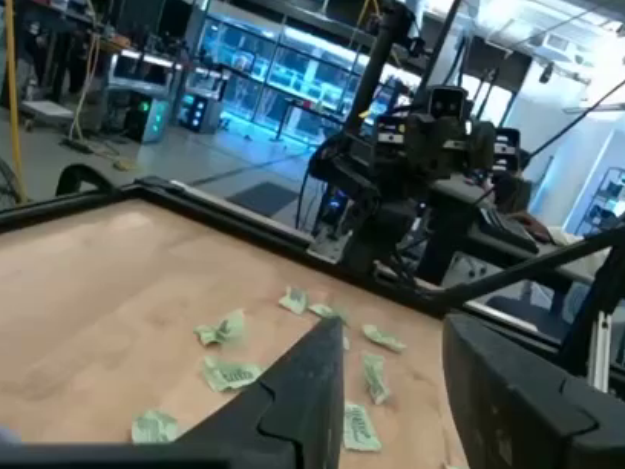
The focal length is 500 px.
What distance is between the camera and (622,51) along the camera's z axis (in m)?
4.536

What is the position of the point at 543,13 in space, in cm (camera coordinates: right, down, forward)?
(222.1, -213.1, 465.4)

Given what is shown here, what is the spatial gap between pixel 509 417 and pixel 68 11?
494.9cm

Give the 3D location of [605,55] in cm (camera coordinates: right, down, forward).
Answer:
(281.5, -171.3, 458.7)

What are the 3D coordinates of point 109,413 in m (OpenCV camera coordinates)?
(-0.137, 0.121, 0.342)

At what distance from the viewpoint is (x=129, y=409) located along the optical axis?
1.153ft

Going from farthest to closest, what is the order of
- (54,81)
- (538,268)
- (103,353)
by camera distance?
(54,81)
(538,268)
(103,353)

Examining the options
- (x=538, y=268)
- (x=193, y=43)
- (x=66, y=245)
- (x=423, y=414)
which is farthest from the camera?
(x=193, y=43)

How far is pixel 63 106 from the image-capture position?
15.389ft

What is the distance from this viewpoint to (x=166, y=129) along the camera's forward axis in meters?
5.476

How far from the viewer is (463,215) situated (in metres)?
1.181

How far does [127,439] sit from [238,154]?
530.2cm

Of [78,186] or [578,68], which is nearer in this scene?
[78,186]

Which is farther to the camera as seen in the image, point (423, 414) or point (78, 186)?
point (78, 186)

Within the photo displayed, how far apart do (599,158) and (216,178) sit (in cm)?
366.4

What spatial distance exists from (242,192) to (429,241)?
3.707 metres

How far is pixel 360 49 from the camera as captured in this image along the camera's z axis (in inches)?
202.16

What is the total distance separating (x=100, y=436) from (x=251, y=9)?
549.9cm

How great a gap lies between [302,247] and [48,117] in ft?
14.604

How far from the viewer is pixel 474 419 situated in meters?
0.085

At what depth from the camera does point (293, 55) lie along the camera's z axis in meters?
5.160

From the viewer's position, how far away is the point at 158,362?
415 millimetres
